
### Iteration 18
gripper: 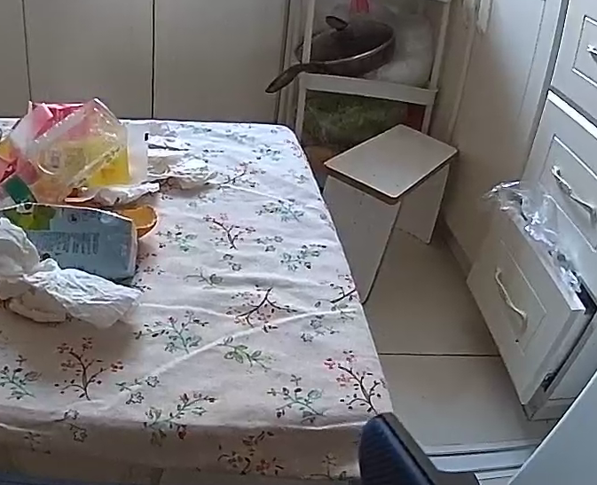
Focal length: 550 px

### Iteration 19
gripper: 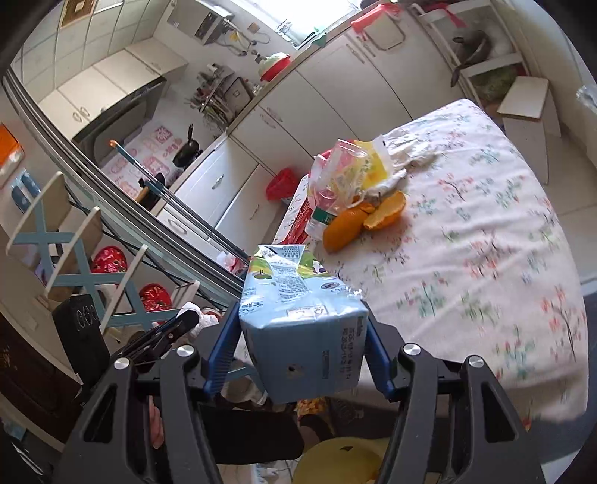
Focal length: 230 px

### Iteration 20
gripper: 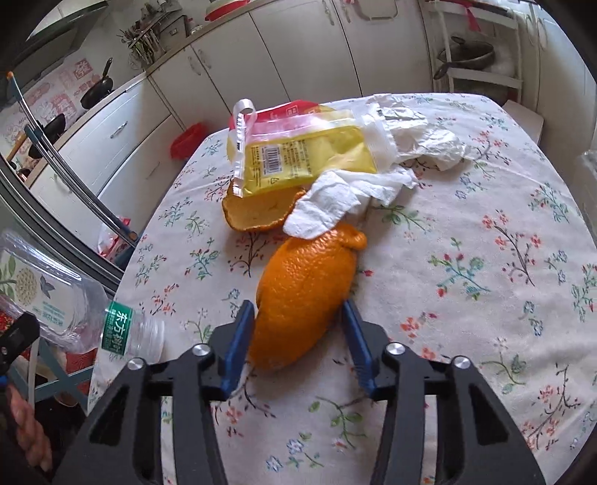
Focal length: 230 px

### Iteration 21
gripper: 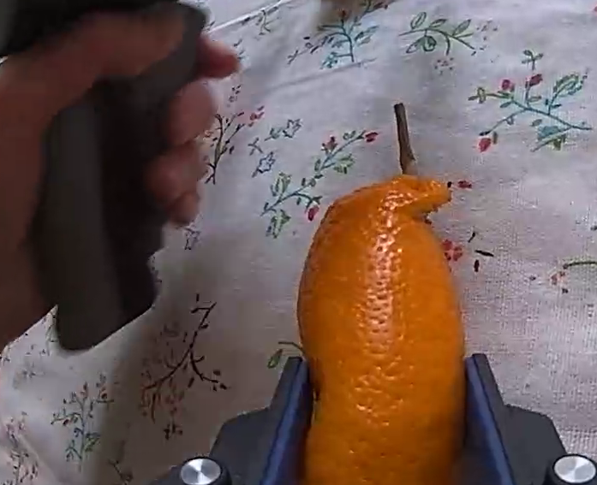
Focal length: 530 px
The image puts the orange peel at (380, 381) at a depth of 103 mm.
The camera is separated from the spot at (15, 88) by 126 mm.
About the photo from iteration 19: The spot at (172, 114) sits 1717 mm from the camera.
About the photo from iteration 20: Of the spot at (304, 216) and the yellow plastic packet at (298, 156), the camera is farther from the yellow plastic packet at (298, 156).
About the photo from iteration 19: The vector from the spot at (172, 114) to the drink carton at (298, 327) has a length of 2459 mm.
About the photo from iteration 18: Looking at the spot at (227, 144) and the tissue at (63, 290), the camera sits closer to the tissue at (63, 290).
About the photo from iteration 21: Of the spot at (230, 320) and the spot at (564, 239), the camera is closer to the spot at (564, 239).
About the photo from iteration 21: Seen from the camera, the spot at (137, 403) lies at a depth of 206 mm.
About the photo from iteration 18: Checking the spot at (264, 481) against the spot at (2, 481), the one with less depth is the spot at (264, 481).
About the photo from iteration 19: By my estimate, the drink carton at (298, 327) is 89 mm from the camera.
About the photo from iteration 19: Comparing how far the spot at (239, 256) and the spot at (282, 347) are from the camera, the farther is the spot at (239, 256).
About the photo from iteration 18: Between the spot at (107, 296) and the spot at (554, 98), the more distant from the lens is the spot at (554, 98).
